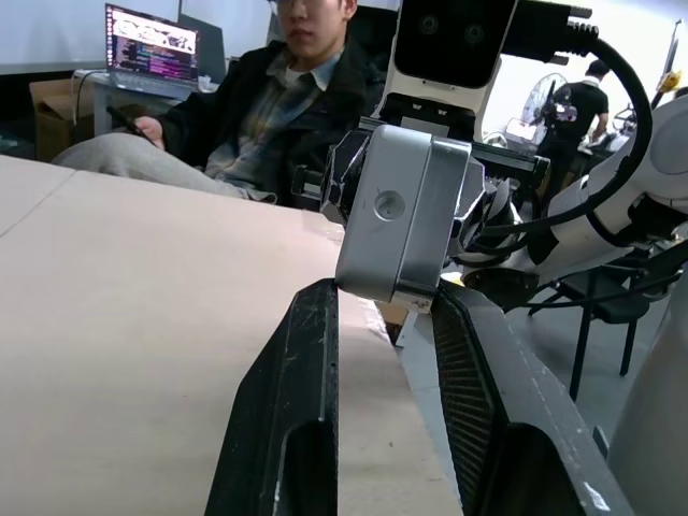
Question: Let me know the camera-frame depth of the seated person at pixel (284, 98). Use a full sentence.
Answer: Along the camera's viewing axis, the seated person at pixel (284, 98) is 97.9cm out.

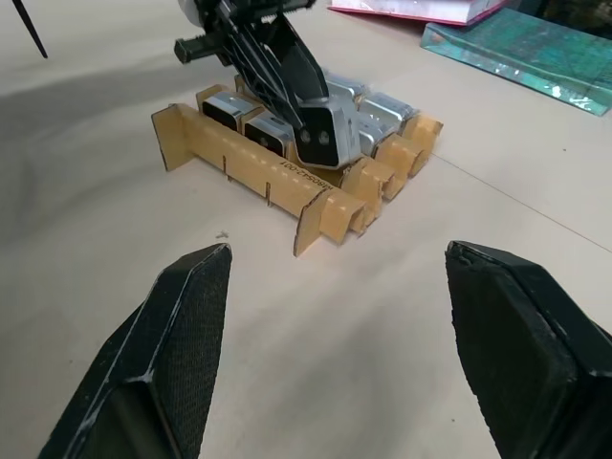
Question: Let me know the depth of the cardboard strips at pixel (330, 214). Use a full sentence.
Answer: Along the camera's viewing axis, the cardboard strips at pixel (330, 214) is 25.4cm out.

